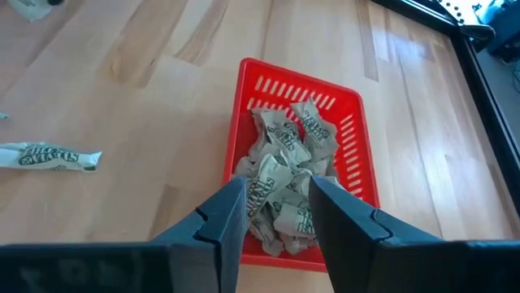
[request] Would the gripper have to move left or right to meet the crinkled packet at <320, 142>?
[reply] Right.
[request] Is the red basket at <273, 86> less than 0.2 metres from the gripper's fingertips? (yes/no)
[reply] Yes.
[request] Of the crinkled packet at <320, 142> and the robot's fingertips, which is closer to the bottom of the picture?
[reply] The robot's fingertips.
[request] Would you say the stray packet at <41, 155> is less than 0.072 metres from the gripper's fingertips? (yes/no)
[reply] No.
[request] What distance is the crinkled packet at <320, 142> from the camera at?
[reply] 0.226 metres.
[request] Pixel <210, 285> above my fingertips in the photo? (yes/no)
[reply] No.
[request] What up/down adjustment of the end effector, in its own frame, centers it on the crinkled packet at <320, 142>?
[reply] Down: 0.021 metres.
